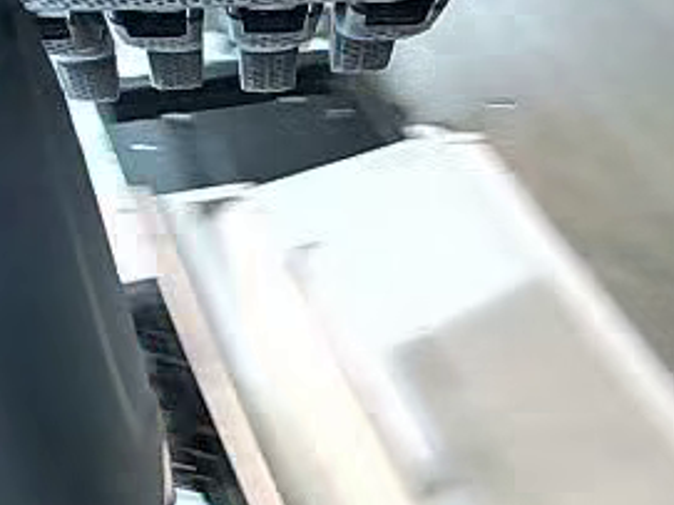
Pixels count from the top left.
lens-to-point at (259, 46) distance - 148 mm.
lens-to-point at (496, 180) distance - 578 mm.
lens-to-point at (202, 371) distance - 416 mm.
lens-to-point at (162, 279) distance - 444 mm.
